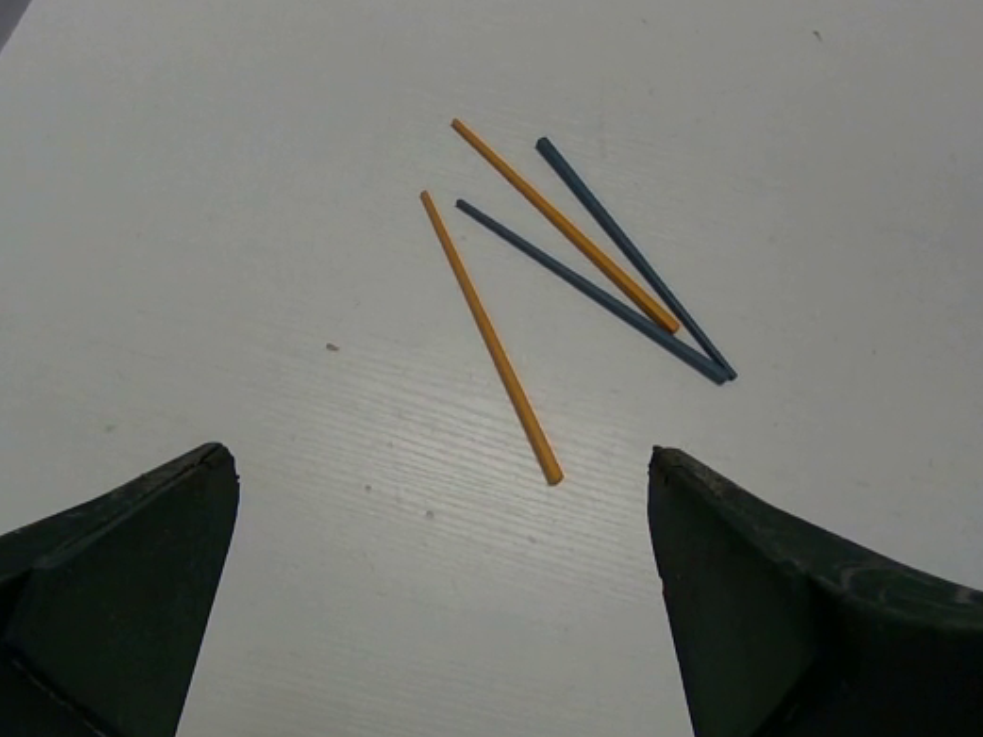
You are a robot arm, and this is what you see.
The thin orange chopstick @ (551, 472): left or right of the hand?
right

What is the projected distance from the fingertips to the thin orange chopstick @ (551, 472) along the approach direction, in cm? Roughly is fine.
13 cm

